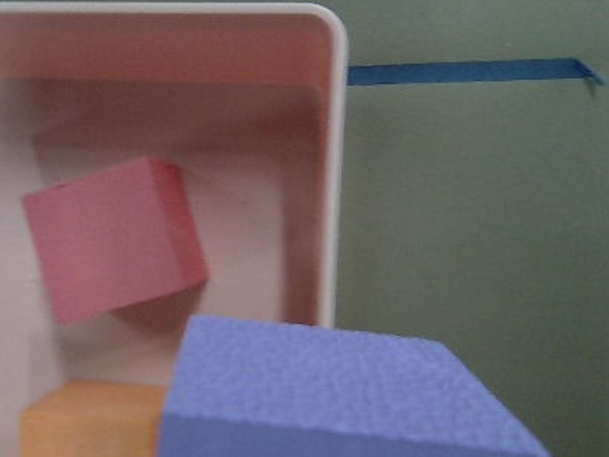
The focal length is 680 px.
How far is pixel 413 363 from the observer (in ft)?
0.564

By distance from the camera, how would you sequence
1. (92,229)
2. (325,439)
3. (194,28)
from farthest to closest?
1. (92,229)
2. (194,28)
3. (325,439)

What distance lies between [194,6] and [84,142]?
0.136 metres

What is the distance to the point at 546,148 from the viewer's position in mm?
349

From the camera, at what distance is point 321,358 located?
16.9 cm

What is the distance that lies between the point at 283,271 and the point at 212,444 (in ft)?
0.743

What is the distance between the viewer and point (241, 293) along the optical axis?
357 millimetres

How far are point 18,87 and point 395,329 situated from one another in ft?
0.786

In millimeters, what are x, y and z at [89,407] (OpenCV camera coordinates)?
(-101, 84, 317)

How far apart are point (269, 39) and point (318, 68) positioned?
0.044m

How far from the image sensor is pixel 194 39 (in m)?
0.284

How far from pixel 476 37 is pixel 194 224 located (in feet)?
0.563

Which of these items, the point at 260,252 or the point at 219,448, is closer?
the point at 219,448

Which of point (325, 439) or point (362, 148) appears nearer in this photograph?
point (325, 439)

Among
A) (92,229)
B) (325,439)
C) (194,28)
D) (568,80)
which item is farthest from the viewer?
(568,80)

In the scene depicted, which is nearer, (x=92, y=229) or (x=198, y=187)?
(x=92, y=229)

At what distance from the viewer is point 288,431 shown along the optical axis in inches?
5.11

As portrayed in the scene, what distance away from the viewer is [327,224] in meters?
0.257

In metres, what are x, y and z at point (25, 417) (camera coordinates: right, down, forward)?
(-0.127, 0.086, 0.303)

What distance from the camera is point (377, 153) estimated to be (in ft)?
1.159

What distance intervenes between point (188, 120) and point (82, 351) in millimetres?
137

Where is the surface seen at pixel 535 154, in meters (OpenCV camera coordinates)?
(0.114, -0.037, 0.349)

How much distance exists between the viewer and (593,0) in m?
0.346
